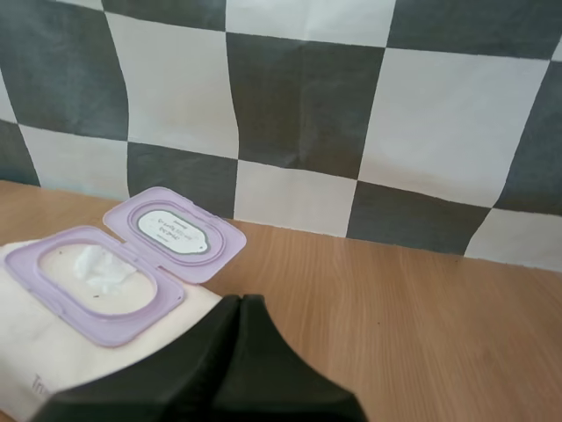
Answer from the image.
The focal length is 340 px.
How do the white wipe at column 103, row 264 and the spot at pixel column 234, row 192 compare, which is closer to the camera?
white wipe at column 103, row 264
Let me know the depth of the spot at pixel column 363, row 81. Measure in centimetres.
34.2
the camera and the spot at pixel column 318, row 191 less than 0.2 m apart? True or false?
false
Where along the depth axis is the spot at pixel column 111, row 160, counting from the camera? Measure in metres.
0.469
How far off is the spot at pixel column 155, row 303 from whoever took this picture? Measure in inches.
9.0
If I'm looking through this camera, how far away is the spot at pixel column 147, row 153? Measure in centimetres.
45.9
